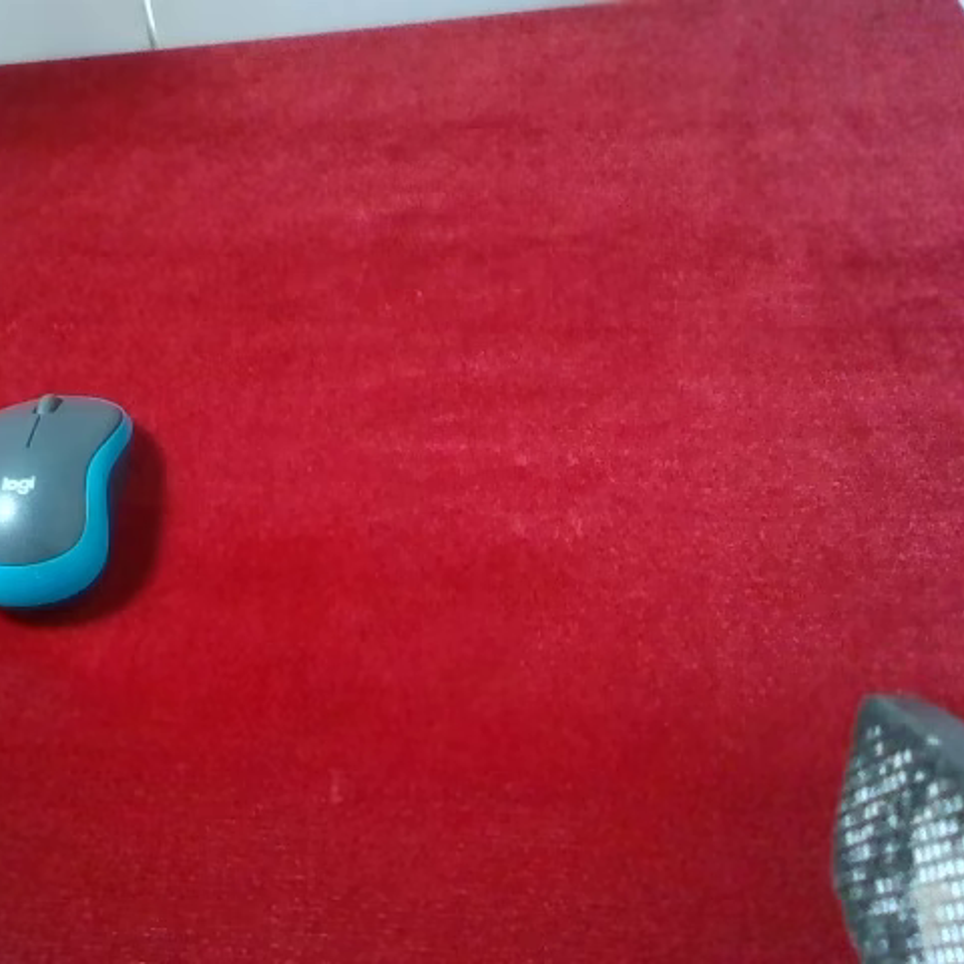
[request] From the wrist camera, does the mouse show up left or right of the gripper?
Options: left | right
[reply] left
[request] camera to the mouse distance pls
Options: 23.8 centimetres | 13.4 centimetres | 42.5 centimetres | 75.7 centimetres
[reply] 42.5 centimetres
